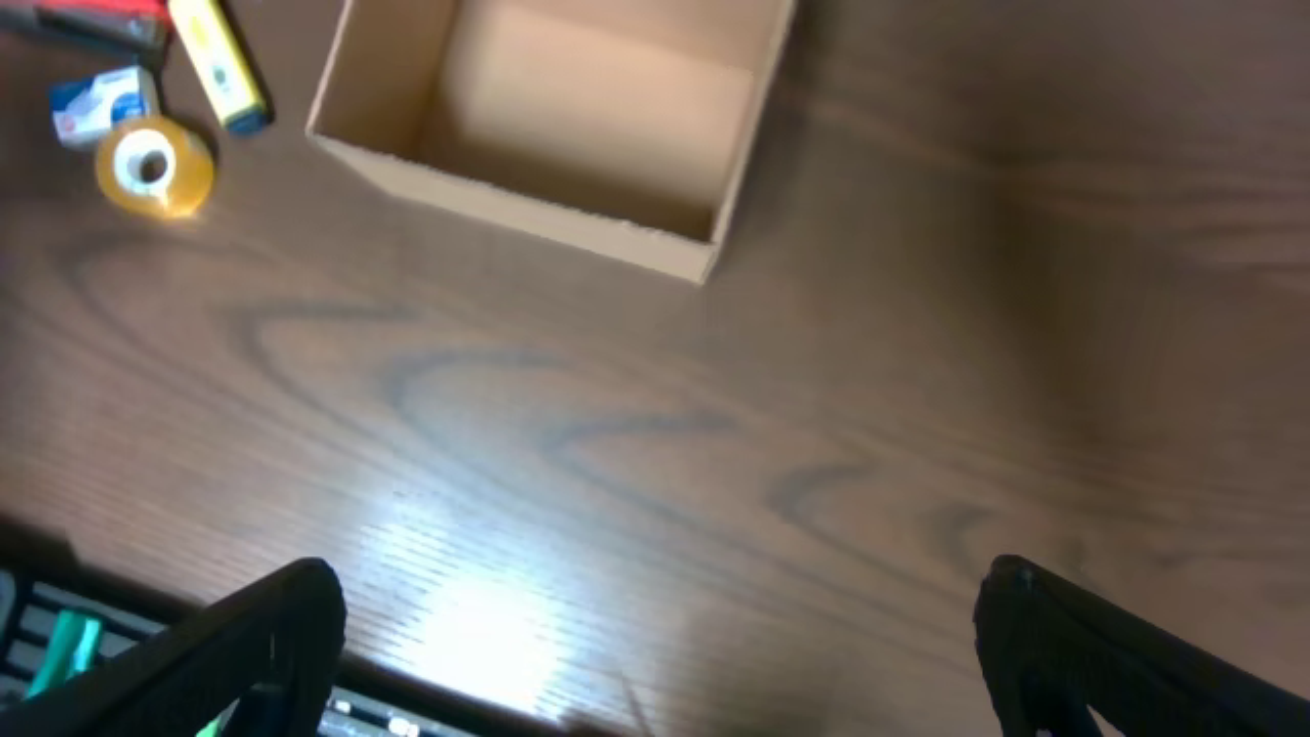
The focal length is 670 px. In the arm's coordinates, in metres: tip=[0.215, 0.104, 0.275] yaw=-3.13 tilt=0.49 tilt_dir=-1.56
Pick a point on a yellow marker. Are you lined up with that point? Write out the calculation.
Yellow marker: at (230, 84)
Where the gripper would land: (651, 456)
Error right in the image ≈ -0.242 m
Error up in the image ≈ 0.209 m
Image right, in the arm's axes = (cos(yaw), sin(yaw)) = (cos(-3.13), sin(-3.13)) = (-1.000, -0.012)
Image up, in the arm's axes = (-sin(yaw), cos(yaw)) = (0.012, -1.000)
Move = error right × image right + error up × image up = -0.242 × (-1.000, -0.012) + 0.209 × (0.012, -1.000) = (0.245, -0.206) m
Goal = tip + move = (0.215, 0.104) + (0.245, -0.206) = (0.460, -0.102) m
Length of the move = √(0.245² + (-0.206)²) = 0.320 m
Lined up (within 0.02 m)? 0.320 ≥ 0.02, so no
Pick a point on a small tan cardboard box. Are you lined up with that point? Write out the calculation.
Small tan cardboard box: at (553, 115)
Where the gripper would land: (651, 456)
Error right in the image ≈ -0.060 m
Error up in the image ≈ 0.199 m
Image right, in the arm's axes = (cos(yaw), sin(yaw)) = (cos(-3.13), sin(-3.13)) = (-1.000, -0.012)
Image up, in the arm's axes = (-sin(yaw), cos(yaw)) = (0.012, -1.000)
Move = error right × image right + error up × image up = -0.060 × (-1.000, -0.012) + 0.199 × (0.012, -1.000) = (0.062, -0.198) m
Goal = tip + move = (0.215, 0.104) + (0.062, -0.198) = (0.277, -0.094) m
Length of the move = √(0.062² + (-0.198)²) = 0.207 m
Lined up (within 0.02 m)? 0.207 ≥ 0.02, so no
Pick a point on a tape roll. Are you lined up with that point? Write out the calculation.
Tape roll: at (152, 156)
Where the gripper would land: (651, 456)
Error right in the image ≈ -0.289 m
Error up in the image ≈ 0.169 m
Image right, in the arm's axes = (cos(yaw), sin(yaw)) = (cos(-3.13), sin(-3.13)) = (-1.000, -0.012)
Image up, in the arm's axes = (-sin(yaw), cos(yaw)) = (0.012, -1.000)
Move = error right × image right + error up × image up = -0.289 × (-1.000, -0.012) + 0.169 × (0.012, -1.000) = (0.291, -0.166) m
Goal = tip + move = (0.215, 0.104) + (0.291, -0.166) = (0.506, -0.062) m
Length of the move = √(0.291² + (-0.166)²) = 0.335 m
Lined up (within 0.02 m)? 0.335 ≥ 0.02, so no
